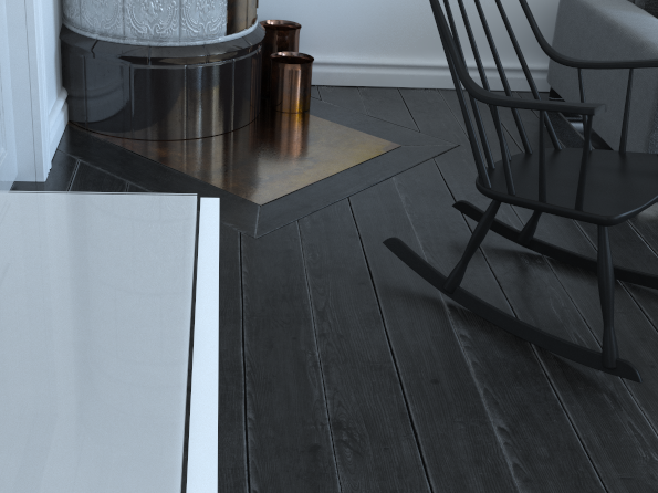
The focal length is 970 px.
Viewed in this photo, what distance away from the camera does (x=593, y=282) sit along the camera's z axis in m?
2.67

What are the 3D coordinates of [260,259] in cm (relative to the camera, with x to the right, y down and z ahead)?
(-19, 3, 267)

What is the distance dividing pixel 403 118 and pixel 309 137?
45 centimetres

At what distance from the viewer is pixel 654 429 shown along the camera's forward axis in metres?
2.10

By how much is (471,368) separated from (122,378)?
7983 millimetres

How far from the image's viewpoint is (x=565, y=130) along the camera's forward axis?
375 centimetres

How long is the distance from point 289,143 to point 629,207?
155 centimetres

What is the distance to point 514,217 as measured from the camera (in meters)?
3.01

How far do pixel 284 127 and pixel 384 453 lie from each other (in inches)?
72.7

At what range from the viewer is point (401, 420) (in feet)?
6.80

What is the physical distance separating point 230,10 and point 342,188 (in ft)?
2.53

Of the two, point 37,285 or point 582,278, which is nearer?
point 582,278

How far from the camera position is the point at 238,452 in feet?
6.40

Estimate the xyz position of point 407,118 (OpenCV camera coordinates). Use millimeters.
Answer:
(306, -498, 3769)

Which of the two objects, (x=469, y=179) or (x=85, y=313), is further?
(x=85, y=313)

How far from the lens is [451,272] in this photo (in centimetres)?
250

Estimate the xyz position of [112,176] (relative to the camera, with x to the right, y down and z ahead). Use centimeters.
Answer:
(-69, -23, 311)

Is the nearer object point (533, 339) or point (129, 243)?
point (533, 339)

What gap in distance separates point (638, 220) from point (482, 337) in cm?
94

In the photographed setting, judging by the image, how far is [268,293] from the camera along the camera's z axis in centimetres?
251

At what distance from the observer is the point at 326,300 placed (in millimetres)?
2494

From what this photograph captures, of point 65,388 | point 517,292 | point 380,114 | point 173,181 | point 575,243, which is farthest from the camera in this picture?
point 65,388

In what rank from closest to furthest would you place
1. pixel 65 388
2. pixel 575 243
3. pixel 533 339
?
pixel 533 339 → pixel 575 243 → pixel 65 388
